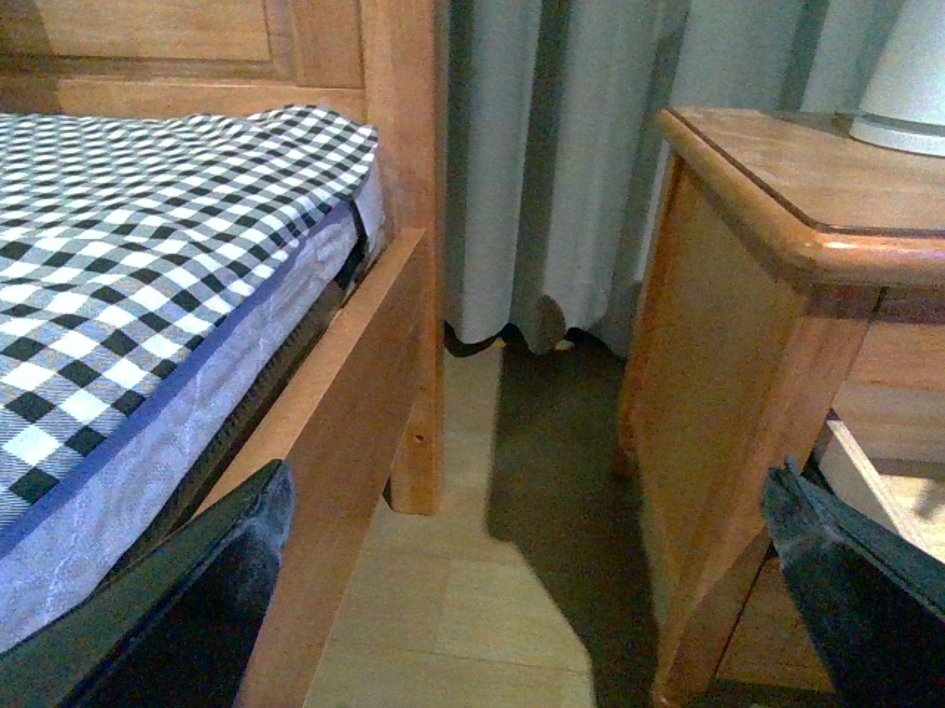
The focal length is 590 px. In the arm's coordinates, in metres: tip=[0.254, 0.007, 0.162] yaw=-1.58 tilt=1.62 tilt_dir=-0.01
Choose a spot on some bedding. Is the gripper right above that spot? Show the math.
Bedding: at (135, 221)
Going straight down, the gripper lands: below the picture
Error right in the picture ≈ -0.172 m
Error up in the picture ≈ 0.207 m
Picture right, in the arm's axes = (cos(yaw), sin(yaw)) = (cos(-1.58), sin(-1.58)) = (-0.009, -1.000)
Picture up, in the arm's axes = (-sin(yaw), cos(yaw)) = (1.000, -0.009)
Move = error right · picture right + error up · picture up = -0.172 · (-0.009, -1.000) + 0.207 · (1.000, -0.009) = (0.209, 0.170) m
Target = tip + move = (0.254, 0.007) + (0.209, 0.170) = (0.463, 0.177) m
Length of the move = √(0.209² + 0.170²) = 0.269 m
Lined up (within 0.02 m)? 0.269 ≥ 0.02, so no
